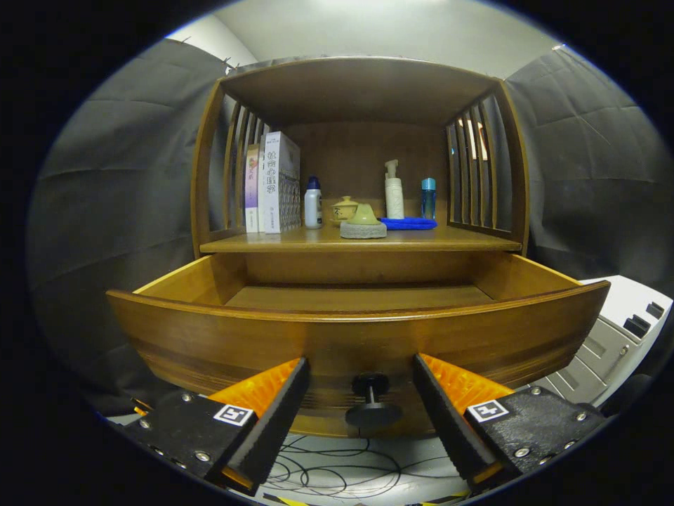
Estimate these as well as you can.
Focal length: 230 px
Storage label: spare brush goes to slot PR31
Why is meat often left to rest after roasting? To keep its juices in
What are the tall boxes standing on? A wooden shelf
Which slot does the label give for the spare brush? The spare brush goes to slot PR31.
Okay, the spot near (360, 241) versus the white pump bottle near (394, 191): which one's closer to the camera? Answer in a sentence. Pretty sure it's the spot near (360, 241).
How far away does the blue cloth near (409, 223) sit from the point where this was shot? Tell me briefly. Around 18.8 inches.
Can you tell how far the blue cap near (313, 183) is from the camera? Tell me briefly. 19.8 inches, roughly.
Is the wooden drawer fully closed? No, the drawer is pulled open.
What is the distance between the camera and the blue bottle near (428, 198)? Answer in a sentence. The depth is 20.4 inches.
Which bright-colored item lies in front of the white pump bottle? A flat blue item
